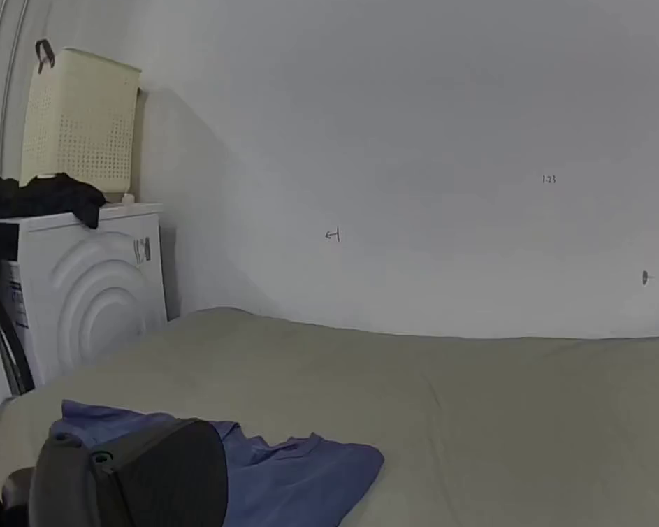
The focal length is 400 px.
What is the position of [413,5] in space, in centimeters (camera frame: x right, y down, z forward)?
(20.9, -79.4, 103.8)

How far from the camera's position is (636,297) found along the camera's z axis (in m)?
0.94

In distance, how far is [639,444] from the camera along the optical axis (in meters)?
0.47

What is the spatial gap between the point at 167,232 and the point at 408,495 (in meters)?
1.29

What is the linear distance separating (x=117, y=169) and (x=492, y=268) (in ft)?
4.33

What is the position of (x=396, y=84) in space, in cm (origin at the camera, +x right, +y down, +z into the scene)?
(17.7, -53.5, 109.6)

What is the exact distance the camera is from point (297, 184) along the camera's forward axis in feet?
4.11

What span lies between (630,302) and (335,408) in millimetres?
938

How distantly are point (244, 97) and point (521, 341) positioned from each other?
1167mm

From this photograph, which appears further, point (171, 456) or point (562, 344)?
point (562, 344)

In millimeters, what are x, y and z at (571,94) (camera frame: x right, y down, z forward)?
(676, -503, 923)

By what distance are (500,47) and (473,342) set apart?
86.8 centimetres

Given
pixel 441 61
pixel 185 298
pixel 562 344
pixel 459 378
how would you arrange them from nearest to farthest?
pixel 459 378 < pixel 562 344 < pixel 441 61 < pixel 185 298

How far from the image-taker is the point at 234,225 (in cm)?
135.4

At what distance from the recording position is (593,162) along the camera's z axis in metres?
0.93

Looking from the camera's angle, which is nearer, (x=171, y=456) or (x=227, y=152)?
(x=171, y=456)

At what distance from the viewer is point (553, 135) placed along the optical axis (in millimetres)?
964

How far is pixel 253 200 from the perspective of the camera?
131.4cm

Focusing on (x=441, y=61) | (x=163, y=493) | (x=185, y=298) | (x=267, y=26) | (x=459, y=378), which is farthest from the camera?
(x=185, y=298)

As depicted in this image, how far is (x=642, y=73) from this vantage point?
82.8 centimetres

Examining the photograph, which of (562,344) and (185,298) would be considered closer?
(562,344)

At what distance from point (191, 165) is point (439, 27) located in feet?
3.14

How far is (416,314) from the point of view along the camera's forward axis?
1.18 m
